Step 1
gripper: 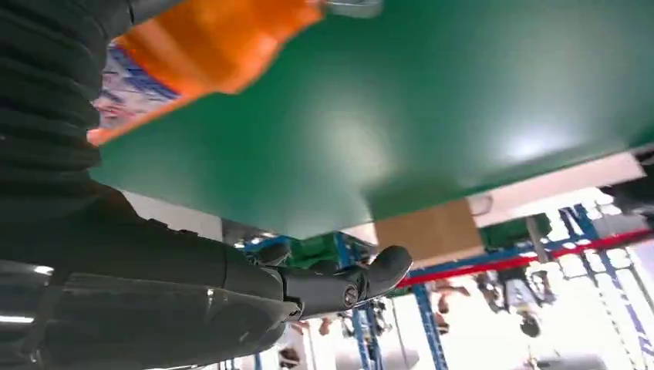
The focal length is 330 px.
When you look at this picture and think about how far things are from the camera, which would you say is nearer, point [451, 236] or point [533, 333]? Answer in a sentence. Point [451, 236] is the nearer one.
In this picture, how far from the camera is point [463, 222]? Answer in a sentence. The camera is 69.4 centimetres from point [463, 222].
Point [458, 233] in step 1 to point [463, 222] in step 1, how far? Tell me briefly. Best guess: 2.7 centimetres.
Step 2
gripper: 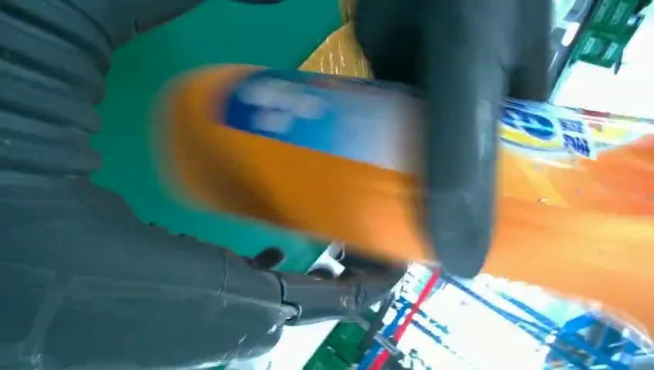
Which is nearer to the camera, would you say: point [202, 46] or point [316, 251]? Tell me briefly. point [202, 46]
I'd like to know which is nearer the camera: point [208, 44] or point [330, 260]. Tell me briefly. Should be point [208, 44].
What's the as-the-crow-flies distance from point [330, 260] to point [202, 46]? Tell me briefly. 61.9 centimetres or so.
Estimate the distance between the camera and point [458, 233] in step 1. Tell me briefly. 69.1 centimetres from the camera.
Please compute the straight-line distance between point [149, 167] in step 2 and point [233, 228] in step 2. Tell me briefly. ~16.7 centimetres
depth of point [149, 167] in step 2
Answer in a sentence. Its depth is about 30.7 centimetres.
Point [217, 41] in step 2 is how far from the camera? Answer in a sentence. It's about 28.9 centimetres away.
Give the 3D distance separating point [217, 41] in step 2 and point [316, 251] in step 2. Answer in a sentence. I'd say 51.3 centimetres.
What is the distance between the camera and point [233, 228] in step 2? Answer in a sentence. That's 45.1 centimetres.
